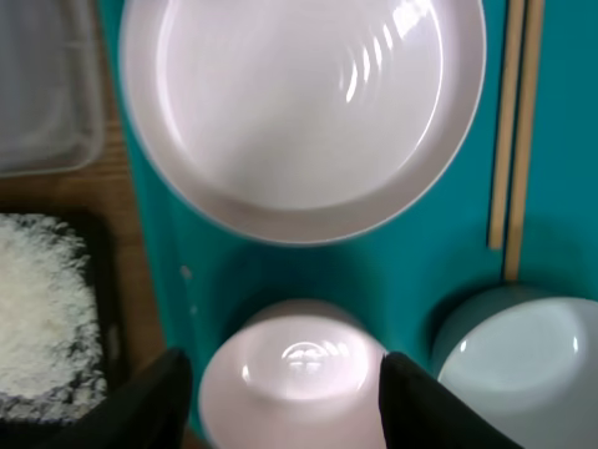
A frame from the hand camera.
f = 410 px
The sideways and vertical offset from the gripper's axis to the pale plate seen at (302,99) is 9 mm to the right and 36 mm up.
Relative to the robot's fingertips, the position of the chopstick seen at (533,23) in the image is higher.
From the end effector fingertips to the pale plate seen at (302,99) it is 171 mm.
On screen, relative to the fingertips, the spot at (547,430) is lower.
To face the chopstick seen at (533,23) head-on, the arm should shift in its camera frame up.
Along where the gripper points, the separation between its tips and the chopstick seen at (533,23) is 165 mm.
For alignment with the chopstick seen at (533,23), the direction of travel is right.
